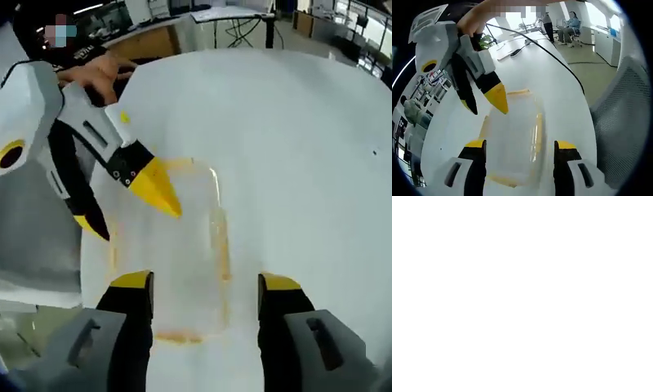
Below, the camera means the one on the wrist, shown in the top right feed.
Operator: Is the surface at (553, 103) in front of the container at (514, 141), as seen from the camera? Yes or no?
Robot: No.
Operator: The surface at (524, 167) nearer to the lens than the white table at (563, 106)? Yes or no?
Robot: Yes.
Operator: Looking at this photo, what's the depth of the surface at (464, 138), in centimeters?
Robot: Approximately 25.2 centimeters.
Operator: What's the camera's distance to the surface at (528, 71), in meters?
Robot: Approximately 0.375 meters.
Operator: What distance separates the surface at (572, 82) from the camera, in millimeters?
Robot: Approximately 254 millimeters.
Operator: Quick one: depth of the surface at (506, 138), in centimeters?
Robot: Approximately 21.1 centimeters.
